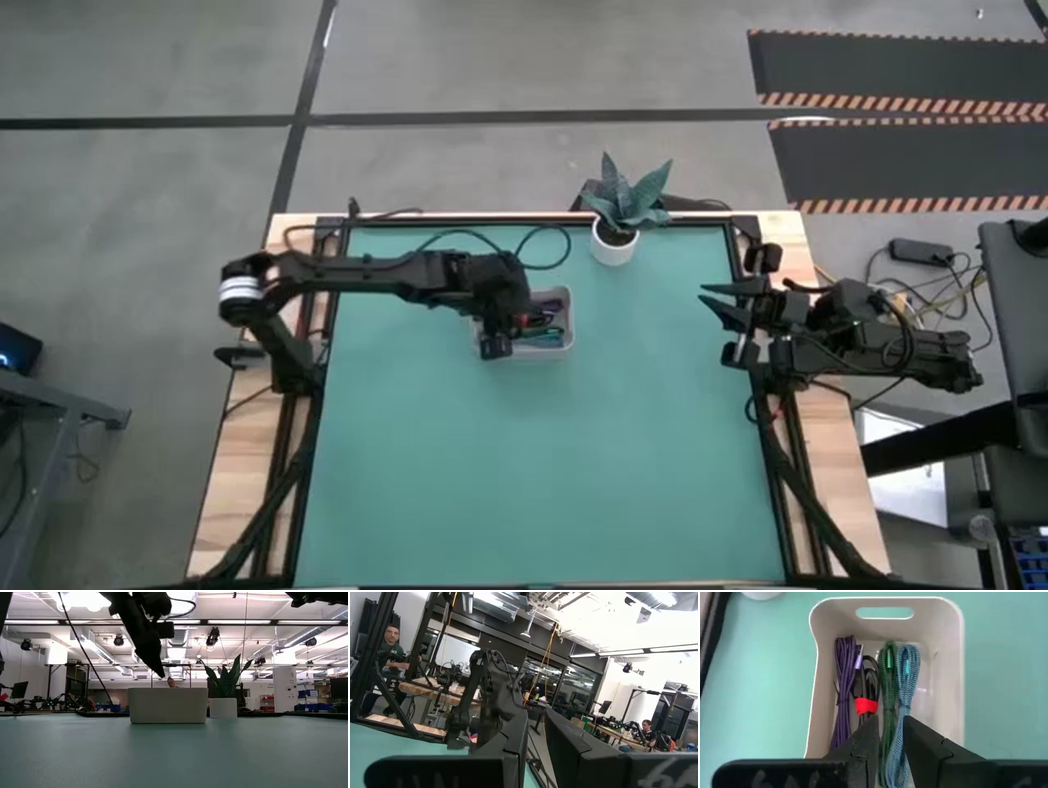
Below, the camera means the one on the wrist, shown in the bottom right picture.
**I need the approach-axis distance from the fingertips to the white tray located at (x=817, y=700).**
0.077 metres.

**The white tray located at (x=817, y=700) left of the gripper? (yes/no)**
Yes.

